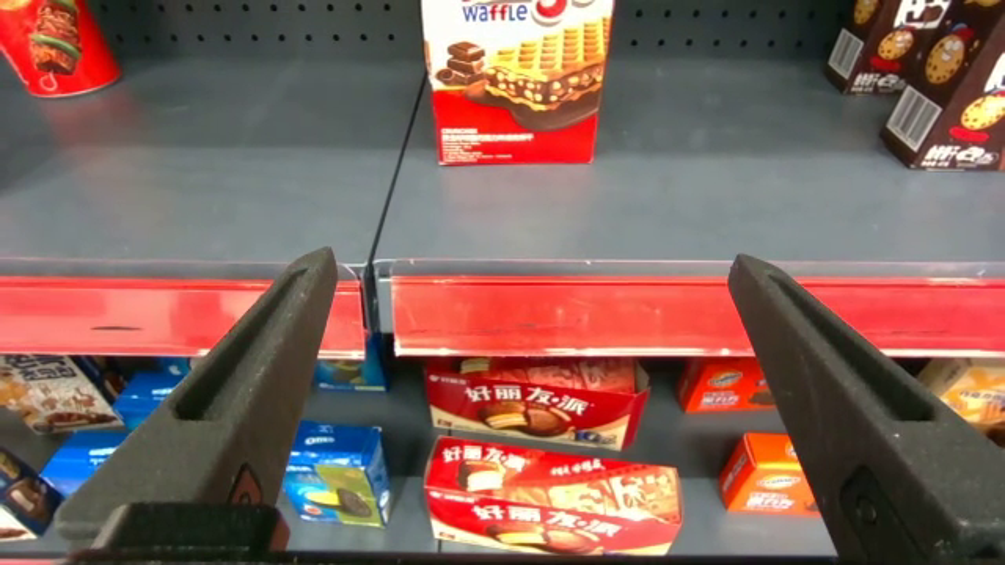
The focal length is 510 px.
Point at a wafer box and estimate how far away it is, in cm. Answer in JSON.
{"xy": [514, 49], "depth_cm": 29.0}
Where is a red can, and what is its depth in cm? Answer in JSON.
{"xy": [54, 46], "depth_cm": 38.8}
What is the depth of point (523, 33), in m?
0.285
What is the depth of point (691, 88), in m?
0.430
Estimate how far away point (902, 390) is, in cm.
8.1
